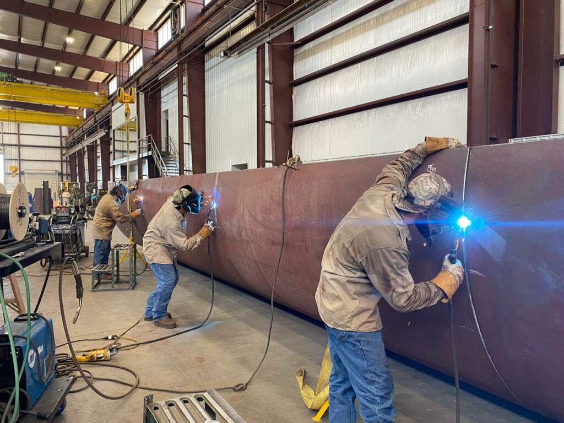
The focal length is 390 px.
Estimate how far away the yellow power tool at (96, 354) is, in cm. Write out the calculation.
Opposite edges: (76, 359), (118, 351)
Actual size across the line of sight ≈ 38.2 cm
Size in pixels = √((118 − 76)² + (359 − 351)²) = 43 px
Distance from the camera = focal length × actual size / size in pixels = 390 × 38.2 / 43 = 346.5 cm
